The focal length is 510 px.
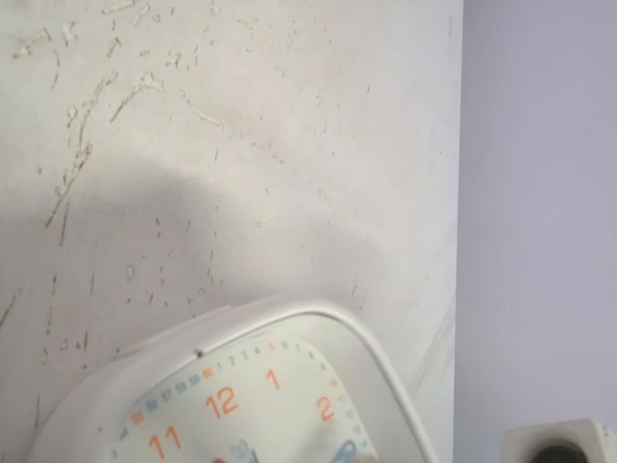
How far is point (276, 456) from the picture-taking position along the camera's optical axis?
0.472 ft

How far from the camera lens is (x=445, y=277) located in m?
0.50

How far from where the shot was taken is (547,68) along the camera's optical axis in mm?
625

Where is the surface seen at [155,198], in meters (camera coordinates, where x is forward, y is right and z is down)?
(0.146, -0.044, -0.009)

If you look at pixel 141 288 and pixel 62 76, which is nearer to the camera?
pixel 62 76

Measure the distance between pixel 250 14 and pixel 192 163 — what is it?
7.0 centimetres

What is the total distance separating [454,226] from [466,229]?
0.259 ft

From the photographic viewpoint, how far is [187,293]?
15.8 cm

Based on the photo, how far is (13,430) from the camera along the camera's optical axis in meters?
0.10

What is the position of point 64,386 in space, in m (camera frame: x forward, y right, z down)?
(0.110, -0.057, 0.034)

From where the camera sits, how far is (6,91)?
10.3 cm

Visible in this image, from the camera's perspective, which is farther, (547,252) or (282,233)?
(547,252)

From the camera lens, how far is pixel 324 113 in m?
0.27

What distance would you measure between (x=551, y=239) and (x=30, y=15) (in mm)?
563

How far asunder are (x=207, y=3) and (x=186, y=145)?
0.05 meters

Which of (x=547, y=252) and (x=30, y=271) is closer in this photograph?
(x=30, y=271)

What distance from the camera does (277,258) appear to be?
21.6 cm
